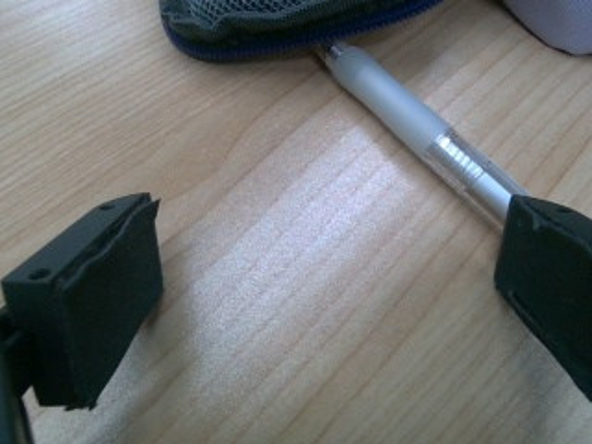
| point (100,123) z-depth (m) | 0.120 |
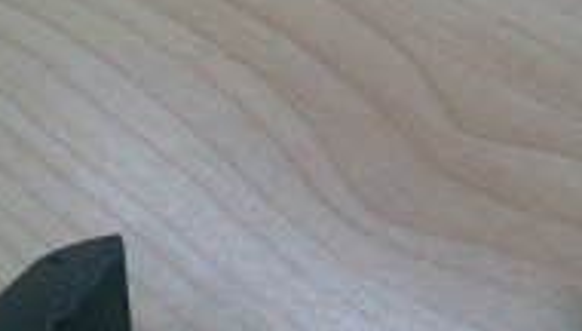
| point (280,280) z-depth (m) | 0.109 |
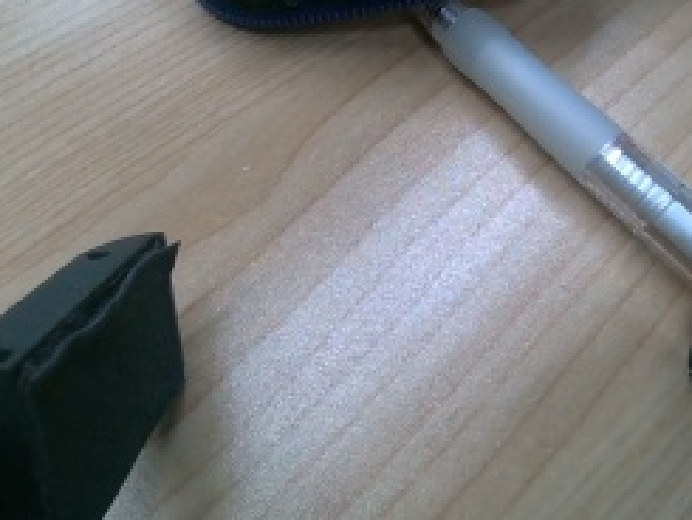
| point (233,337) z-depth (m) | 0.104 |
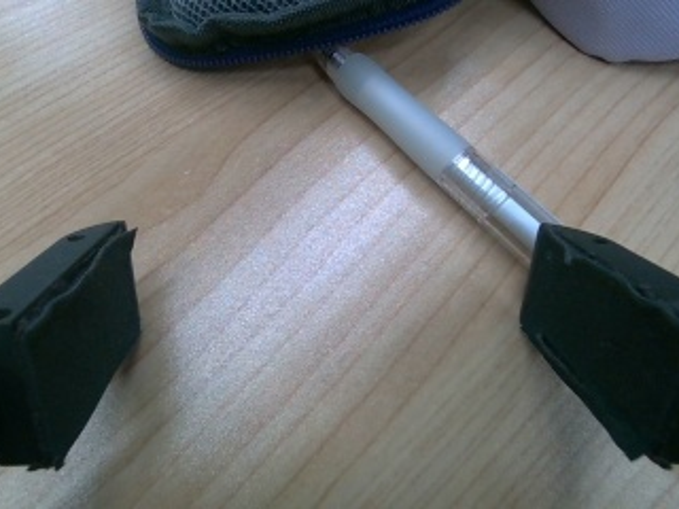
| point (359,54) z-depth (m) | 0.122 |
